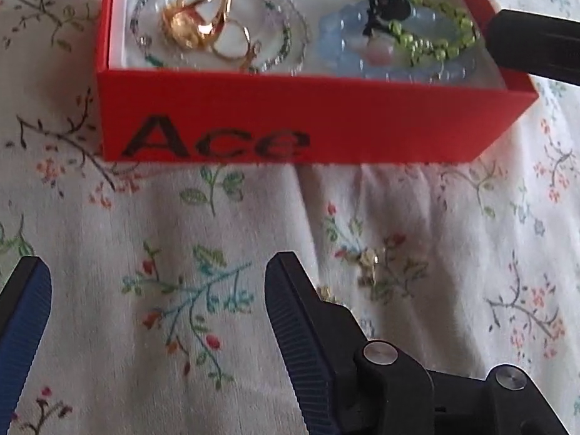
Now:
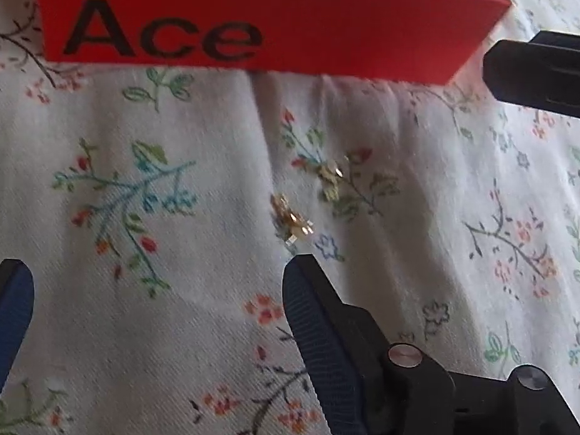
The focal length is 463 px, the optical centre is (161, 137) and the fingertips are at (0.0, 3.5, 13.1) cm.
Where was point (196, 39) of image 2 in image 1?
[249, 144]
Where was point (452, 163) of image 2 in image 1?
[476, 243]
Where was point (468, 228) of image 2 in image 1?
[488, 303]
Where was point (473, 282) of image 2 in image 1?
[491, 352]
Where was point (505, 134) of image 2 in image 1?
[524, 205]
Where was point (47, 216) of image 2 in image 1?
[118, 319]
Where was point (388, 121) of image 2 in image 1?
[420, 208]
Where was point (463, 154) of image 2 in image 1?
[486, 232]
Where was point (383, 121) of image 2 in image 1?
[416, 208]
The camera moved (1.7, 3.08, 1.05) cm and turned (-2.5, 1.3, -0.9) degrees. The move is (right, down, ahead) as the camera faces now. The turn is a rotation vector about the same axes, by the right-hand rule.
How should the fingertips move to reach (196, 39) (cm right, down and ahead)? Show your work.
Match in image 1: (249, 144)
Lens distortion: small
Corrected for the turn = (249, 144) rotated by (2.5, -1.3, 0.9) degrees = (238, 125)
Disparity in y = 125 - 39 = 86 px
Pixels from centre = 125 - 137 = -12 px
Depth = (focal length * move down - pixels from centre * move ahead) / disparity = (463 * 3.08 - (-12) * 1.05) / 86 = (1426.04 - (-12.6)) / 86 = 1438.64 / 86 = 16.7 cm
Right of the camera = (x - centre x) * depth / focal length = (196 - 161) * 16.7 / 463 = 1.3 cm
Down from the camera = (y - centre y) * depth / focal length = (39 - 137) * 16.7 / 463 = -3.5 cm
Offset = (right, down, depth) - fingertips = (1.3, -3.5, 16.7) - (0.0, 3.5, 13.1) = (1.3, -7.0, 3.6) cm
Would closing now pinch that exact spot? no
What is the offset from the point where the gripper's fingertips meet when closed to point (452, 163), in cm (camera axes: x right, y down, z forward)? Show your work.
Match in image 1: (476, 243)
Lens distortion: too large to triangulate
Estimated depth: about 16.0 cm
Right of the camera: about 11.7 cm
Down from the camera: about 1.1 cm
Offset = (right, down, depth) - fingertips = (11.7, 1.1, 16.0) - (0.0, 3.5, 13.1) = (11.7, -2.4, 2.9) cm
Would closing now pinch that exact spot? no
